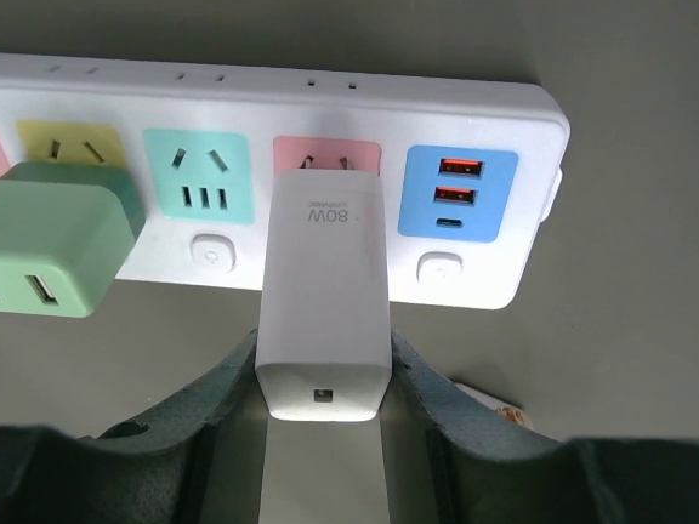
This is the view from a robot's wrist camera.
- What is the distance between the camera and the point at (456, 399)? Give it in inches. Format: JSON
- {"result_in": 3.5}
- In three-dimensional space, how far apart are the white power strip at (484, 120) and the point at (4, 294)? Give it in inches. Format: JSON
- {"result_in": 5.7}
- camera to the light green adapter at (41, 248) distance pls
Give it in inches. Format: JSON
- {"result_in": 5.0}
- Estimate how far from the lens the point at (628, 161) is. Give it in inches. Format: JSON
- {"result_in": 6.9}
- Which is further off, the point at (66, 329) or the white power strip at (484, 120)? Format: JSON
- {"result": "point at (66, 329)"}
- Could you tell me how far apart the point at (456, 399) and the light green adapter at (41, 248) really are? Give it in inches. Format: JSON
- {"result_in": 4.5}
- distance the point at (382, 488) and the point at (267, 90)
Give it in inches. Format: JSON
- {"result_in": 11.6}
